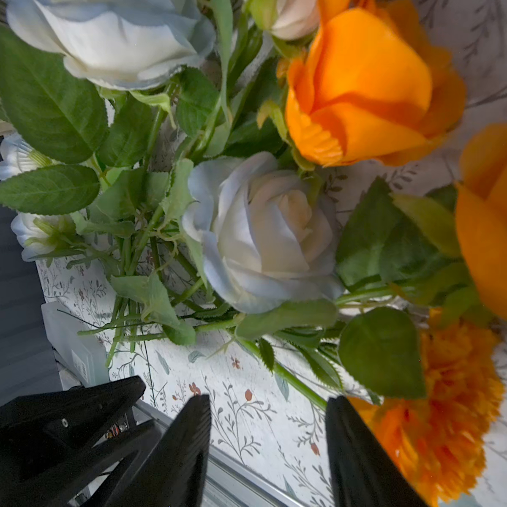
Prompt: Before grasping the marigold at <443, 422>, what lateral and vertical alignment move is needed?
Options: right: 62 millimeters, down: 10 millimeters | left: 62 millimeters, down: 10 millimeters
Response: right: 62 millimeters, down: 10 millimeters

Prompt: Before grasping the white rose at <263, 237>, what lateral and vertical alignment move is needed?
Options: left: 4 millimeters, down: 41 millimeters | left: 4 millimeters, up: 41 millimeters
Response: left: 4 millimeters, up: 41 millimeters

Prompt: What's the camera depth reading for the marigold at <443, 422>?
Options: 327 millimeters | 102 millimeters | 583 millimeters | 183 millimeters
Response: 102 millimeters

